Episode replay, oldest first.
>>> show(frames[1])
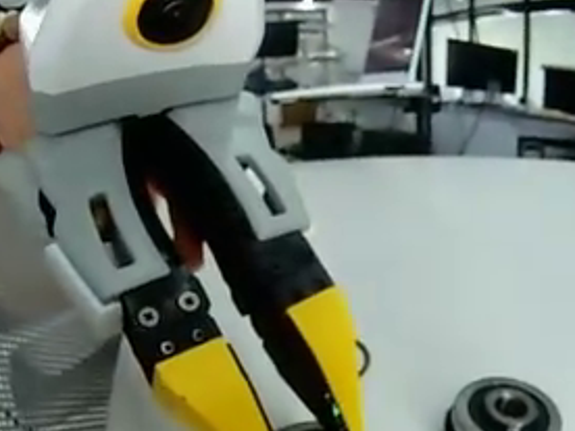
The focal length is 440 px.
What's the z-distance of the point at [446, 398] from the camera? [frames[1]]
Approximately 16.2 centimeters
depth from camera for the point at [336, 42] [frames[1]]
Approximately 492.7 centimeters
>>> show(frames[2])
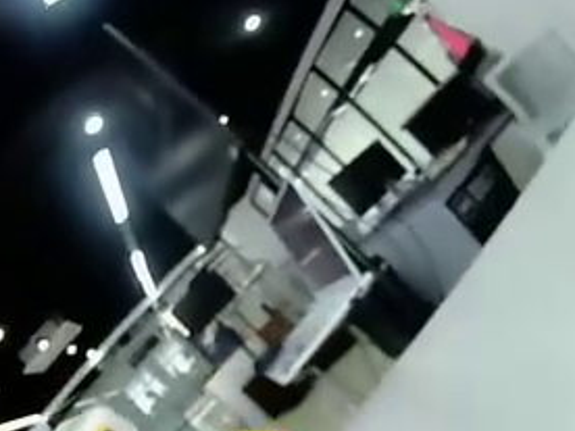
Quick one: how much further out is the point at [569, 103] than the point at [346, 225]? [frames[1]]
Approximately 250.7 centimeters
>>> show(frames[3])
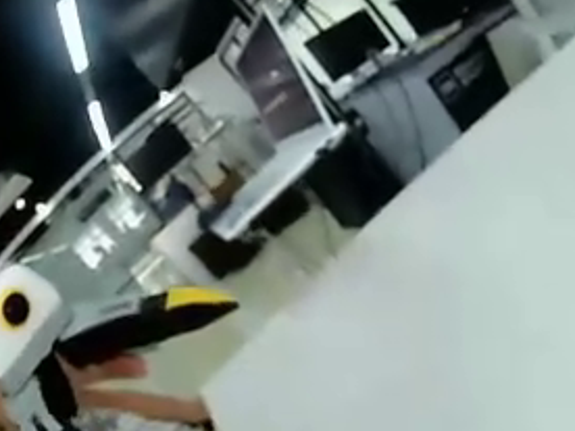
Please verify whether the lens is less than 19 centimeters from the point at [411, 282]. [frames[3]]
No
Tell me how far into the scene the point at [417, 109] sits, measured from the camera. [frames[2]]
Approximately 353.0 centimeters
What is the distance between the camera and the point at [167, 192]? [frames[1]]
Approximately 16.6 centimeters
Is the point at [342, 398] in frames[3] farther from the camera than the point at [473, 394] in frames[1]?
Yes
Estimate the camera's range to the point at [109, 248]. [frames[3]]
Approximately 505.8 centimeters
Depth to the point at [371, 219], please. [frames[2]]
Approximately 286.3 centimeters
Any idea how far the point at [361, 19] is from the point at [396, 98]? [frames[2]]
Approximately 80.9 centimeters
